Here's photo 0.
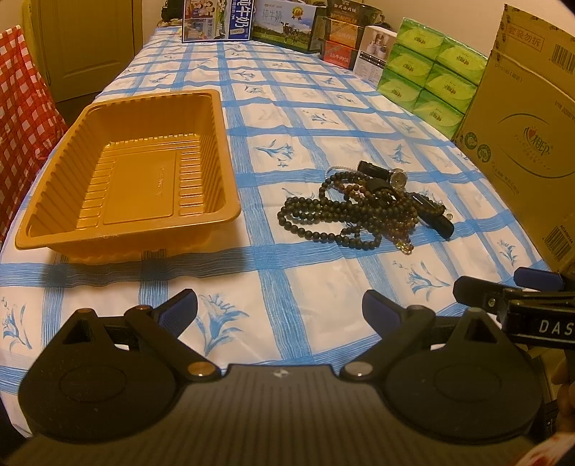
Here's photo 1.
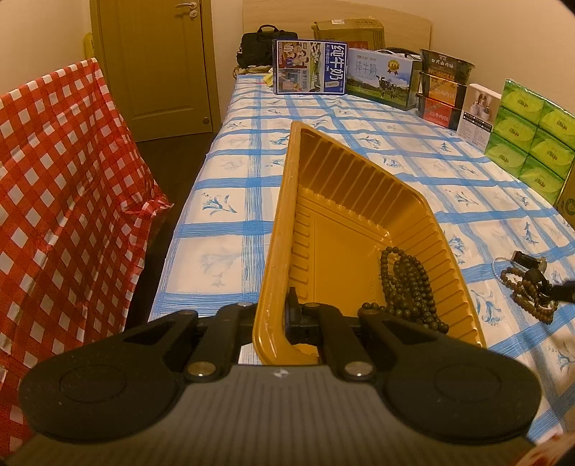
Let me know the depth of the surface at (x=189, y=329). 3.1in
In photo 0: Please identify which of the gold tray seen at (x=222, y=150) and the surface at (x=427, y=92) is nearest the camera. The gold tray seen at (x=222, y=150)
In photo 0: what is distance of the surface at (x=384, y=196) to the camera 12.0in
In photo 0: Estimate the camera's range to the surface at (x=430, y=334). 3.1in
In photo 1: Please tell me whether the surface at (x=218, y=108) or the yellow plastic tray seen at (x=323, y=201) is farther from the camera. The surface at (x=218, y=108)
